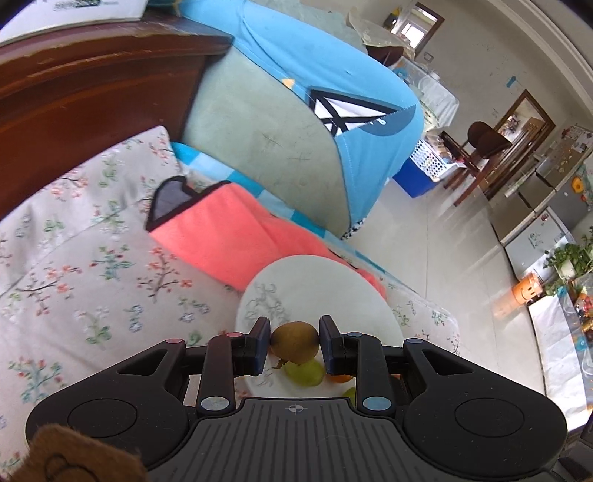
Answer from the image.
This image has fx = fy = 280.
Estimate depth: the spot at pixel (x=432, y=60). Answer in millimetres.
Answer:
The spot at pixel (x=432, y=60) sits about 3052mm away.
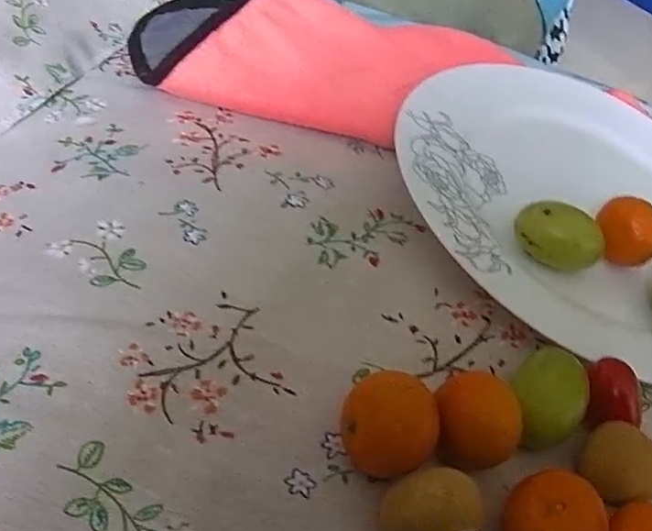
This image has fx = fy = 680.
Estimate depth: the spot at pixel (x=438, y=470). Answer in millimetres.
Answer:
The spot at pixel (x=438, y=470) sits about 183mm away.
